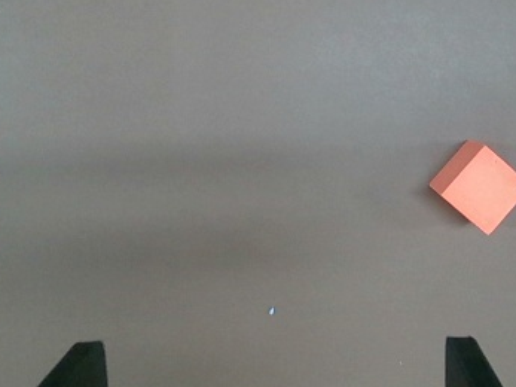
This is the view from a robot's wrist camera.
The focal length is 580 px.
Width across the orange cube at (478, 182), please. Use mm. approximately 71 mm
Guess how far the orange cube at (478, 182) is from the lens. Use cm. approximately 52.6 cm
